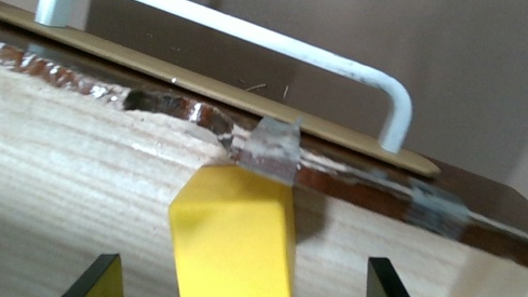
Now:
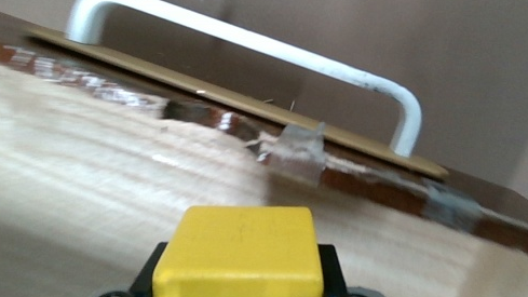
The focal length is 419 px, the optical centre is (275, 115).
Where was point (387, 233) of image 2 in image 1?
[375, 230]
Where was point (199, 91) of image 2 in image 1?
[173, 79]
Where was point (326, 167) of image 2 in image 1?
[302, 166]
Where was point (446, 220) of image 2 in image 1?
[431, 226]
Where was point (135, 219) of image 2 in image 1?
[114, 209]
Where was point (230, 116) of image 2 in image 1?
[201, 107]
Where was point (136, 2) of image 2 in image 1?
out of view
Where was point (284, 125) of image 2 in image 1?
[261, 118]
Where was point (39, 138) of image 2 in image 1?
[14, 124]
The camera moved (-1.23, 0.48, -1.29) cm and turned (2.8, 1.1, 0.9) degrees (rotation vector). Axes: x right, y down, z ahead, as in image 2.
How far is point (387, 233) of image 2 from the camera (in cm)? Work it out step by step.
Match in image 1: (375, 230)
Lens distortion: small
Without the rotation = (375, 230) rotated by (-2.8, -1.1, -0.9) degrees = (370, 250)
Parallax in x = 370 - 387 = -17 px
Pixels from centre = 370 - 275 = 95 px
Depth = (focal length × move right - pixels from centre × move ahead) / parallax = (419 × (-1.23) - 95 × (-1.29)) / (-17) = (-515.37 - (-122.55)) / (-17) = -392.82 / (-17) = 23.1 cm
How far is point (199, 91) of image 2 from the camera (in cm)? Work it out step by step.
Match in image 1: (173, 79)
Lens distortion: small
Without the rotation = (173, 79) rotated by (-2.8, -1.1, -0.9) degrees = (164, 101)
Parallax in x = 164 - 199 = -35 px
Pixels from centre = 164 - 275 = -111 px
Depth = (focal length × move right - pixels from centre × move ahead) / parallax = (419 × (-1.23) - (-111) × (-1.29)) / (-35) = (-515.37 - 143.19) / (-35) = -658.56 / (-35) = 18.8 cm
